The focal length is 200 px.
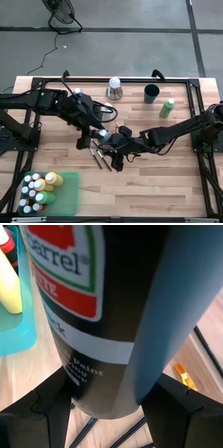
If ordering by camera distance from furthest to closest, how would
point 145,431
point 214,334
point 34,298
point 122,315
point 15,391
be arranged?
1. point 34,298
2. point 214,334
3. point 15,391
4. point 145,431
5. point 122,315

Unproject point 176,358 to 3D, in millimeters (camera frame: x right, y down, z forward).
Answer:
(88, 31, 290)

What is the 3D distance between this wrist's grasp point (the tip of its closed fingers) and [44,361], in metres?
0.215

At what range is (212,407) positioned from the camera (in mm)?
65

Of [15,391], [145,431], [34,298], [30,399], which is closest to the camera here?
[30,399]

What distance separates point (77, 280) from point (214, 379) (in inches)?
10.94

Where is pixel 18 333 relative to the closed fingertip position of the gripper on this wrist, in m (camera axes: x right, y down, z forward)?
(-0.130, -0.022, 0.161)

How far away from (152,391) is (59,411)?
0.039m

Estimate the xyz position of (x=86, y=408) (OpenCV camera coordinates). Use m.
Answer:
(-0.012, 0.033, 0.090)

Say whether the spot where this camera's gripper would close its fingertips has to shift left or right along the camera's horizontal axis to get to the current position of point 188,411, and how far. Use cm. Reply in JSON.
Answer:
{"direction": "right", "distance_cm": 2.5}

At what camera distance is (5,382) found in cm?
28.6

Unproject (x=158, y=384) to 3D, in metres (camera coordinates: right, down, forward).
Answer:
(0.018, 0.019, 0.082)

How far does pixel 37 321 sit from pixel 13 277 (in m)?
0.081

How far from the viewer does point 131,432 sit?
242mm

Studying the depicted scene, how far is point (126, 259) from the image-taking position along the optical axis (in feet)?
0.113

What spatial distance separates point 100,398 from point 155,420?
0.026 m

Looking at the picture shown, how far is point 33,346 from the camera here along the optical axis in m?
0.313

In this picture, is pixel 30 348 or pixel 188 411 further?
pixel 30 348

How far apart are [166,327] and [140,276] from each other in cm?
1.6

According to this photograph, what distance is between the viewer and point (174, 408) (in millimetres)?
70

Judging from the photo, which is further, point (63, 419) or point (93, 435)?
point (93, 435)

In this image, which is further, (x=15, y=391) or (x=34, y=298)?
(x=34, y=298)

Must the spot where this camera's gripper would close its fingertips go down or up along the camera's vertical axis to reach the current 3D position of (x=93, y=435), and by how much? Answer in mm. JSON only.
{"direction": "down", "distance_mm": 103}

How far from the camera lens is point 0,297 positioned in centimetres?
30.6

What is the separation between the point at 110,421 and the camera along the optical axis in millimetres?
252

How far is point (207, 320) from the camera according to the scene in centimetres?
31.7

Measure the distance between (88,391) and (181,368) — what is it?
22.8 cm
